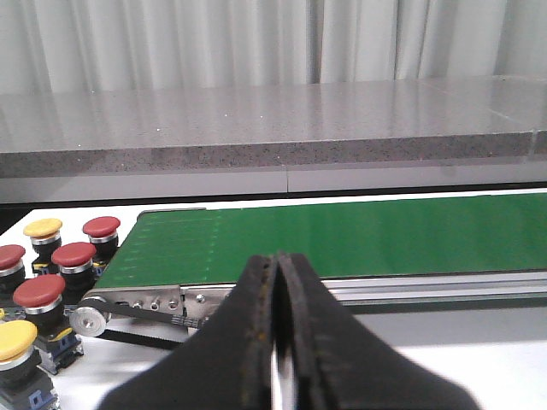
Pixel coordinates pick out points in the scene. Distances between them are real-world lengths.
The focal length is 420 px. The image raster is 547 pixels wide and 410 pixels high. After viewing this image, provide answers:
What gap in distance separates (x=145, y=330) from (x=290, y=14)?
3.008 ft

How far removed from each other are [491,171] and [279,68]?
63.5 cm

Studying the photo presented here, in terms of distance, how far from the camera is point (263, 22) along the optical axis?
1066 millimetres

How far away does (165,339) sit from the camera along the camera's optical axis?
33.8cm

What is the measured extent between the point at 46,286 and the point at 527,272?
15.42 inches

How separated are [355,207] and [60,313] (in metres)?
0.30

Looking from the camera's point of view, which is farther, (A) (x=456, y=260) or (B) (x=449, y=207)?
(B) (x=449, y=207)

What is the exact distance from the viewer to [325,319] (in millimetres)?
81

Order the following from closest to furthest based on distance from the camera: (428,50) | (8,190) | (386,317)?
(386,317) → (8,190) → (428,50)

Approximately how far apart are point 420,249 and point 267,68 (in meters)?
0.84

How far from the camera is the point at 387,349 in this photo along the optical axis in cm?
7.2

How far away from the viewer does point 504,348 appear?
0.36m

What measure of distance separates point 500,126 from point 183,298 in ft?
1.84

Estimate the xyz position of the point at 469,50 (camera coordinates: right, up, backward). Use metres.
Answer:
(0.523, 0.363, -1.132)

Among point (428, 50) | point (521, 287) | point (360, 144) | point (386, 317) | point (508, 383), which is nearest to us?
point (508, 383)

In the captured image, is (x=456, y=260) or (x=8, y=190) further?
(x=8, y=190)

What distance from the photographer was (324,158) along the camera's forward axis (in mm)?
649

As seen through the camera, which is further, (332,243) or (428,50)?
(428,50)

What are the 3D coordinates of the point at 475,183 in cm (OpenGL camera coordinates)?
(32.1, 0.5, -67.3)

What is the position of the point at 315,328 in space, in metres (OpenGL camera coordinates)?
(0.008, -0.026, -0.077)

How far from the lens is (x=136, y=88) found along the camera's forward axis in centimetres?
113.2

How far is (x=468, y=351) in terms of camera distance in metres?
0.36

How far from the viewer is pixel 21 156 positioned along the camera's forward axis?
2.136 ft
